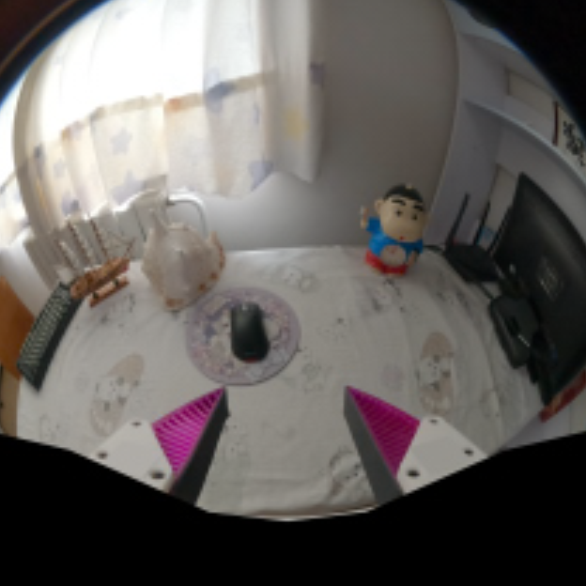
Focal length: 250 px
i need the depth for the spot at pixel (280, 409)
Answer: 0.372 m
Work out how far the spot at pixel (362, 139) is from the spot at pixel (362, 477).
Answer: 0.853 m
Using depth, how far is the spot at pixel (260, 432) from the spot at pixel (302, 198)?
Answer: 0.715 m
I'd like the distance from the camera to the spot at pixel (302, 198).
Answer: 0.801 m
the depth at the spot at pixel (260, 432)?
Answer: 0.344 m
